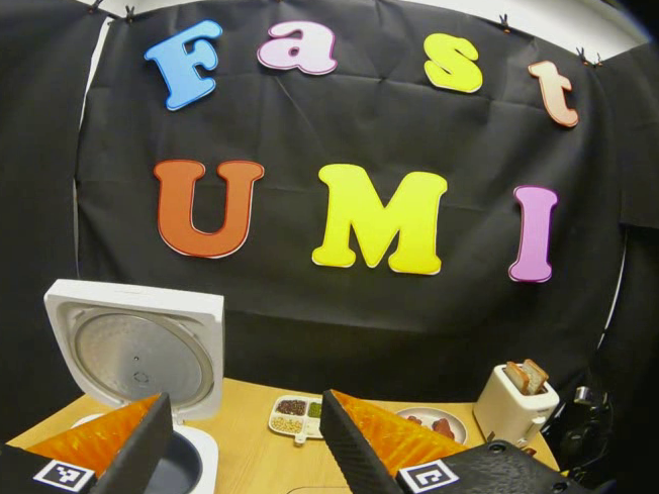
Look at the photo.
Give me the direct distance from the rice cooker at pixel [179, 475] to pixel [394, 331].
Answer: Roughly 0.644m
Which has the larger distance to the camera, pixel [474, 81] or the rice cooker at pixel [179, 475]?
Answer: Pixel [474, 81]
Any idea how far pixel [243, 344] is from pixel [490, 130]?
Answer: Roughly 0.963m
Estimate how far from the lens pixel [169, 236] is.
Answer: Roughly 0.804m
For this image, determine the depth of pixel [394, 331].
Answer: Roughly 0.828m
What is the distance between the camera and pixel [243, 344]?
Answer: Roughly 0.813m
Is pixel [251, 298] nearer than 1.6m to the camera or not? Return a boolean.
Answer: True
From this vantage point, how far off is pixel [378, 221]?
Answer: Roughly 0.825m
